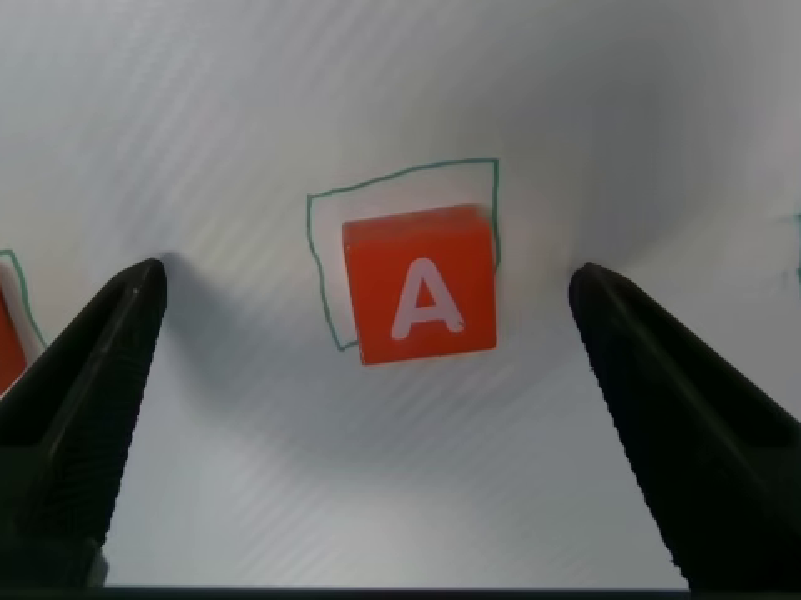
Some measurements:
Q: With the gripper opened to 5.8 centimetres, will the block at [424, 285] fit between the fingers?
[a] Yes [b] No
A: a
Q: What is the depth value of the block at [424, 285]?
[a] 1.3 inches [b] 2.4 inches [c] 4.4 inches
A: c
